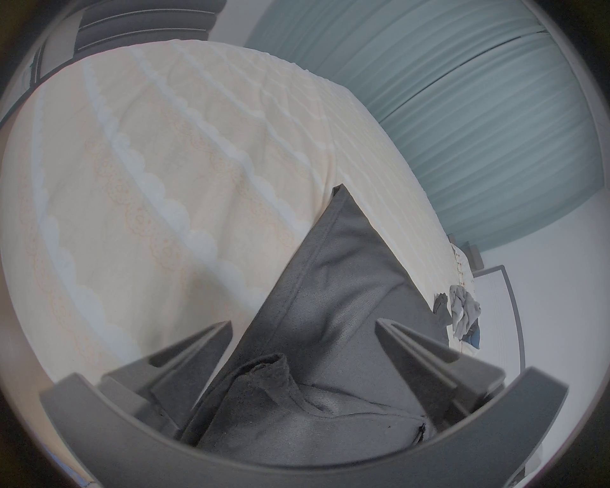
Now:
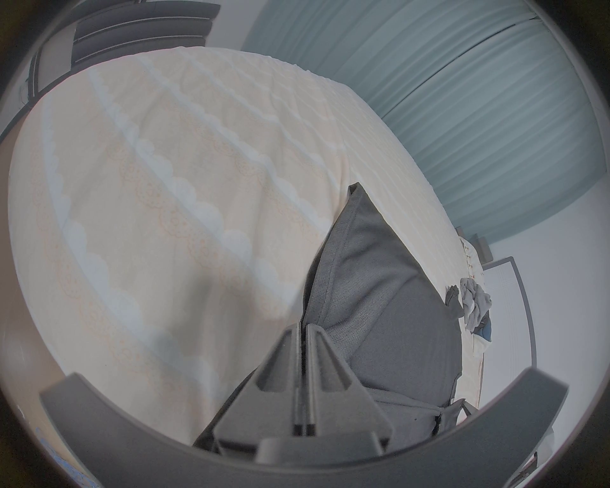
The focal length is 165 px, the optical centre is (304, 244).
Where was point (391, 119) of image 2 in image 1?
[389, 123]
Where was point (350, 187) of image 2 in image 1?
[334, 188]
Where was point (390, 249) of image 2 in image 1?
[375, 256]
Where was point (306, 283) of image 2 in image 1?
[276, 290]
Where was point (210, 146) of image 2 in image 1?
[186, 141]
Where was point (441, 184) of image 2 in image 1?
[435, 190]
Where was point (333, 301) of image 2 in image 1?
[305, 310]
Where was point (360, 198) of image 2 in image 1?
[344, 200]
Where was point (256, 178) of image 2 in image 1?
[231, 176]
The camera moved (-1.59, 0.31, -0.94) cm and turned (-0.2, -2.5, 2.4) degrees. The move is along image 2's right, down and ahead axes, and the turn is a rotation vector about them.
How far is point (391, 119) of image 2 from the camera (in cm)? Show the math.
In image 1: (389, 123)
Lens distortion: too large to triangulate
Estimated depth ~ 102.7 cm
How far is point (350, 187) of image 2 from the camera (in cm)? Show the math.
In image 1: (334, 188)
Lens distortion: small
With the camera's turn undone = (334, 188) rotated by (0.2, 2.5, -2.4) degrees = (339, 185)
Shift in x = 339 - 350 = -11 px
Pixels from centre = 339 - 304 = 35 px
Depth = (focal length * move right - pixels from centre * move ahead) / shift = (165 * (-1.59) - 35 * (-0.94)) / (-11) = (-262.35 - (-32.9)) / (-11) = -229.45 / (-11) = 20.9 cm
